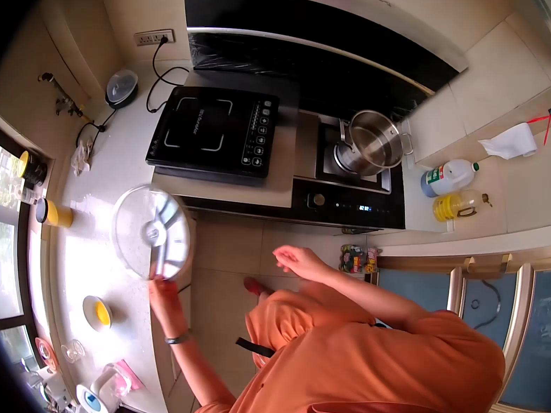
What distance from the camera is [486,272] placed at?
0.563 metres

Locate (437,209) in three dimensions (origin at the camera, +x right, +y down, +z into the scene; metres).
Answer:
(0.691, 0.018, 0.741)

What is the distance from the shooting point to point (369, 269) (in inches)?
48.46

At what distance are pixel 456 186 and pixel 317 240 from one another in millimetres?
996

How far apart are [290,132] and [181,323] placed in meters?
0.598

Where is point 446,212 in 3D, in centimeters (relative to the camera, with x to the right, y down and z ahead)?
(69.6, 3.3, 68.7)

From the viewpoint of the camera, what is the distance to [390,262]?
1.350m

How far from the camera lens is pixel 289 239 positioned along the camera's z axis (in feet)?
4.910

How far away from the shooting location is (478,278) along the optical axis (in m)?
0.592

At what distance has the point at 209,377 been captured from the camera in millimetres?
343

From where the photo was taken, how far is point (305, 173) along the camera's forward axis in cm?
71.5

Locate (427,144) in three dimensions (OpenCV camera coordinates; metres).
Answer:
(0.601, -0.247, 0.682)

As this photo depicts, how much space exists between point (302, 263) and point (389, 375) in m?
0.313

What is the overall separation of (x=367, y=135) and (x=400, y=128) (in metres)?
0.309

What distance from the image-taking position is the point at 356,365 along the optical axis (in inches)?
7.76

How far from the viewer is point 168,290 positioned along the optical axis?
39.9 cm

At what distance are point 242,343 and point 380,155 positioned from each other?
754mm
